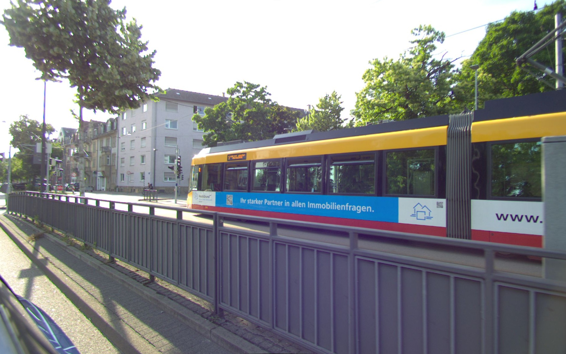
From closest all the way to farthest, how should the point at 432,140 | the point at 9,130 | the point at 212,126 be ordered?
1. the point at 432,140
2. the point at 212,126
3. the point at 9,130

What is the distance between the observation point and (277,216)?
34.5ft

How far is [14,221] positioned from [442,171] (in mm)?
13974

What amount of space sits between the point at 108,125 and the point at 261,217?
61.5 metres

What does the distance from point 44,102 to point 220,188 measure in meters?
6.89

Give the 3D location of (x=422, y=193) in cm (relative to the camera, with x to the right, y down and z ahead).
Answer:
(363, 43, 742)

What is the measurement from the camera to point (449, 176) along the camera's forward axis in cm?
697

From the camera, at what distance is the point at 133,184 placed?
51952mm

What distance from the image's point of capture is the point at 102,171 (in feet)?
198

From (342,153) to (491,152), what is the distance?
367cm

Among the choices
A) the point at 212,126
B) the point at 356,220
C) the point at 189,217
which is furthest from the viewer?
the point at 212,126

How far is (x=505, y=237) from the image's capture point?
6.17m

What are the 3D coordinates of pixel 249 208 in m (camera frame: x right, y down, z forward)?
(-1.16, 1.24, 11.57)

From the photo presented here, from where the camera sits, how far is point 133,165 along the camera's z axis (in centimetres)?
5259

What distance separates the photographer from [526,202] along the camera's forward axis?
595cm

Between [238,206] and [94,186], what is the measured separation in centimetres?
6811

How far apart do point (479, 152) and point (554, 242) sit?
6.93 feet

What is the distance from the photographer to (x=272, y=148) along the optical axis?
1093 centimetres

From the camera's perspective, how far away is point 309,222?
959 centimetres

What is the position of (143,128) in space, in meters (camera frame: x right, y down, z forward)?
(-23.30, -7.96, 50.76)

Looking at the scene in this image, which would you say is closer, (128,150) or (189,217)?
(189,217)

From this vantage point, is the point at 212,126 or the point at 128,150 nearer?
the point at 212,126

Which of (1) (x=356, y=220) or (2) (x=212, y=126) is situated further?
(2) (x=212, y=126)
